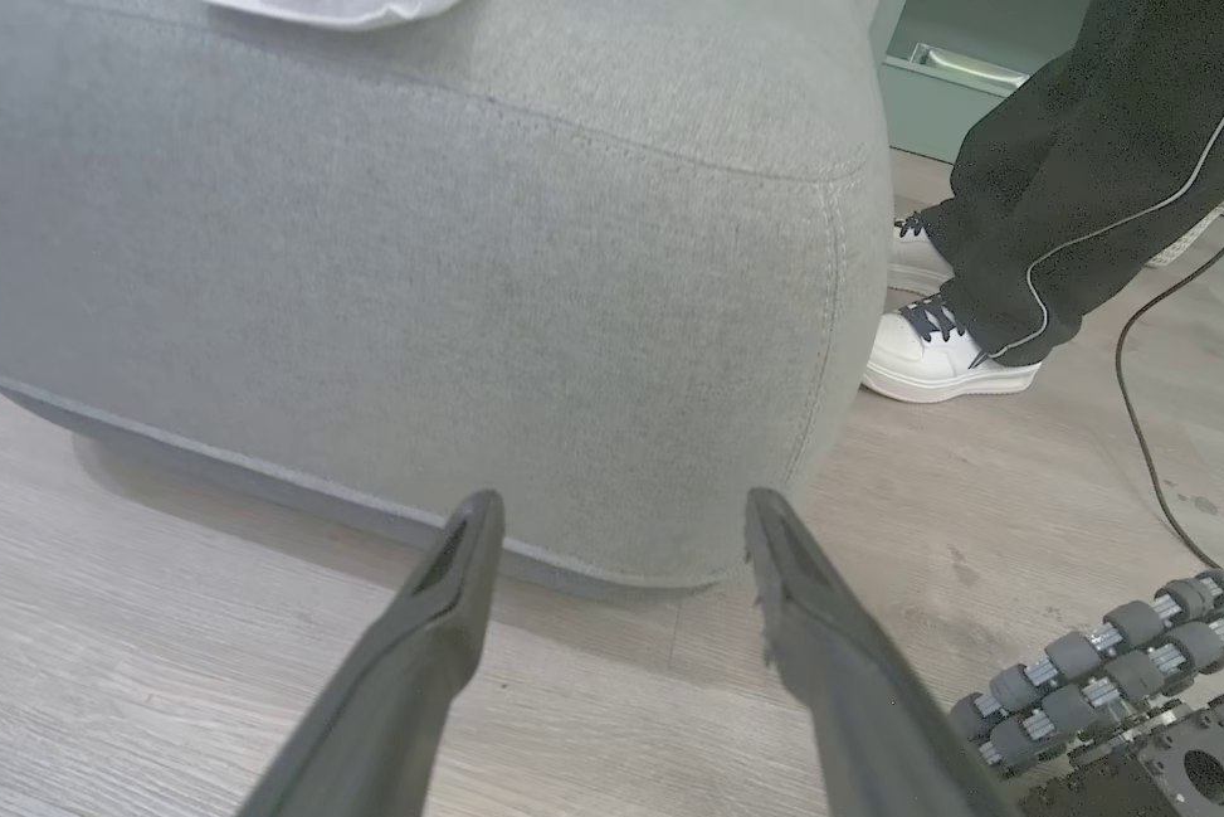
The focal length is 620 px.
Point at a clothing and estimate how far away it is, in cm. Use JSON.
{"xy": [1101, 161], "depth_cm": 53.5}
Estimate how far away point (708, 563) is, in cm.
33.1
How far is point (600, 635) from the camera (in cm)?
43.7
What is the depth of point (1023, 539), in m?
0.593
